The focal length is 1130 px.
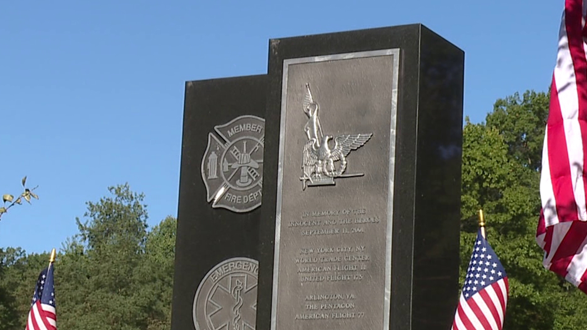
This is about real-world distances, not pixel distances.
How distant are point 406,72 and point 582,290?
253 cm

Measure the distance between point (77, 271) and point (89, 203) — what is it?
864cm

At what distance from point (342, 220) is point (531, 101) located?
46302 millimetres

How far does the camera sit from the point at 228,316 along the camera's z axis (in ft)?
39.8

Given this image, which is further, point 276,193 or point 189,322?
point 189,322

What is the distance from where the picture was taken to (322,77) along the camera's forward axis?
10.2 metres

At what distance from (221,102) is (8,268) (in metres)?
50.1

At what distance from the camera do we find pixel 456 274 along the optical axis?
10.0m

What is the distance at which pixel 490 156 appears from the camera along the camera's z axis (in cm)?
4807

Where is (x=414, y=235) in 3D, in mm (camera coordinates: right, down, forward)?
(1009, 593, 9417)

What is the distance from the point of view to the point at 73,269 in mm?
59388

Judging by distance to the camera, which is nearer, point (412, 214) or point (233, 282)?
point (412, 214)

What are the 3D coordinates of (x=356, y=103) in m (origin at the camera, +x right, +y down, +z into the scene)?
(0.55, -0.54, 9.93)

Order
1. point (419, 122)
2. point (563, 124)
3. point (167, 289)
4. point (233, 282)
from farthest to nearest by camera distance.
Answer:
point (167, 289) → point (233, 282) → point (419, 122) → point (563, 124)

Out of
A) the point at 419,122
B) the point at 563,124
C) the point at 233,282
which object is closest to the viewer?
the point at 563,124

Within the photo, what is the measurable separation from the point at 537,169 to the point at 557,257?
46.8 metres

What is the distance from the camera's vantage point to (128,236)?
212 feet

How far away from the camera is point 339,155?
32.3 feet

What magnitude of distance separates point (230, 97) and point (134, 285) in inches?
1816

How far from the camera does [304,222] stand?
9.91 meters

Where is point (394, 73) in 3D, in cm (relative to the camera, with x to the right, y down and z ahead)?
(88, -80, 983)

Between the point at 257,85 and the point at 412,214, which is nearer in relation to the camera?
the point at 412,214

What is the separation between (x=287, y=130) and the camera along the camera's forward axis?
33.7 feet
